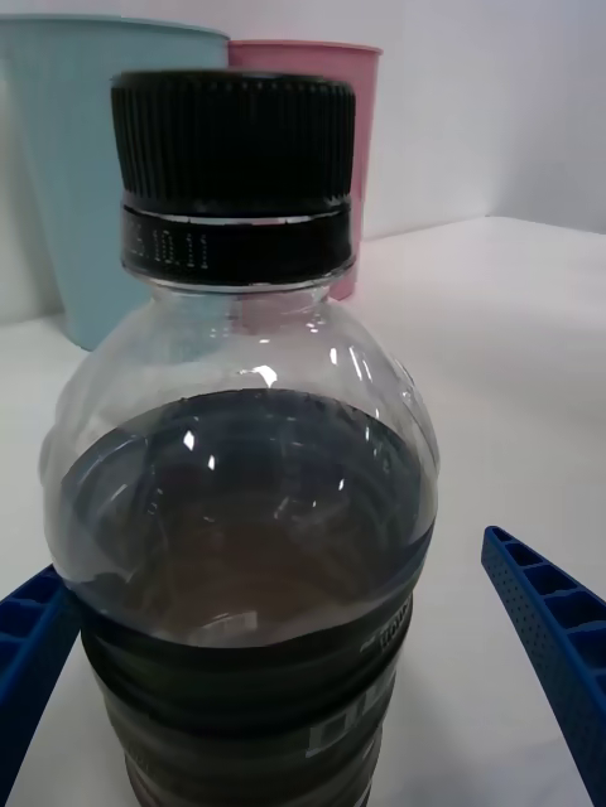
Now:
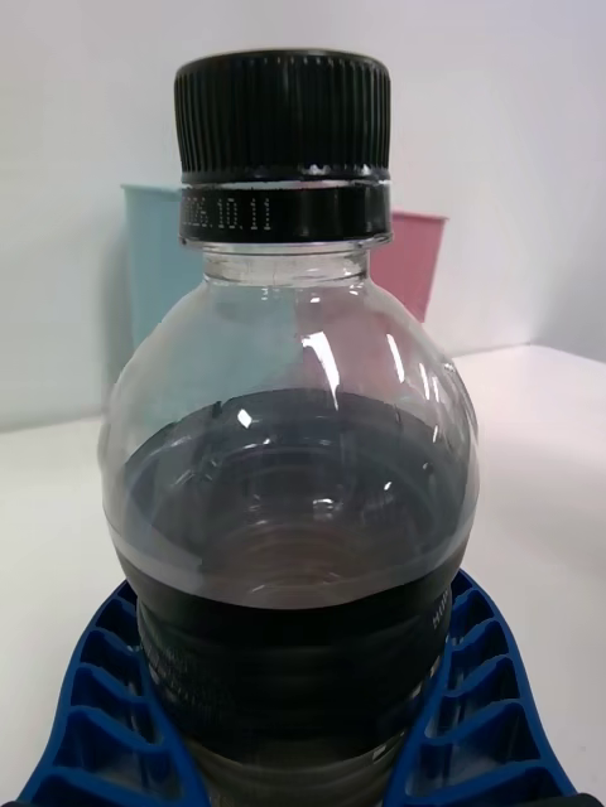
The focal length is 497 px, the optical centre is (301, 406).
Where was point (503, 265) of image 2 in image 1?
[455, 125]
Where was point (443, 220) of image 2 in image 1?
[377, 52]
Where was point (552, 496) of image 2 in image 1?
[506, 348]
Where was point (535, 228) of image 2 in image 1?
[489, 79]
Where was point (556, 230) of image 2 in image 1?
[511, 79]
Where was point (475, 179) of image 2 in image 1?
[417, 18]
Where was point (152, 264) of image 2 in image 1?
[38, 121]
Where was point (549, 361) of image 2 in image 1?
[509, 229]
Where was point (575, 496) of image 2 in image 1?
[529, 346]
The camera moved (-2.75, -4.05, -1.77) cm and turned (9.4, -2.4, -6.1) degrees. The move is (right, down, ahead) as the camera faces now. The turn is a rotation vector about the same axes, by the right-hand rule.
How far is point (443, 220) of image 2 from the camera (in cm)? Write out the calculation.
Same point in image 1: (377, 52)
Lens distortion: small
Corrected for the turn = (377, 52) rotated by (-9.4, 2.4, 6.1) degrees = (420, 170)
Parallax in y = 170 - 220 = -50 px
Pixels from centre = 170 - 406 = -236 px
Depth = (focal length * move down - pixels from centre * move ahead) / parallax = (497 * (-4.05) - (-236) * (-1.77)) / (-50) = (-2012.85 - 417.72) / (-50) = -2430.57 / (-50) = 48.6 cm
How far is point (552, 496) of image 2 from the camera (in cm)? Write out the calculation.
Same point in image 1: (506, 348)
Lens distortion: small
Corrected for the turn = (506, 348) rotated by (-9.4, 2.4, 6.1) degrees = (531, 453)
Parallax in y = 453 - 496 = -43 px
Pixels from centre = 453 - 406 = 47 px
Depth = (focal length * move down - pixels from centre * move ahead) / parallax = (497 * (-4.05) - 47 * (-1.77)) / (-43) = (-2012.85 - (-83.19)) / (-43) = -1929.66 / (-43) = 44.9 cm
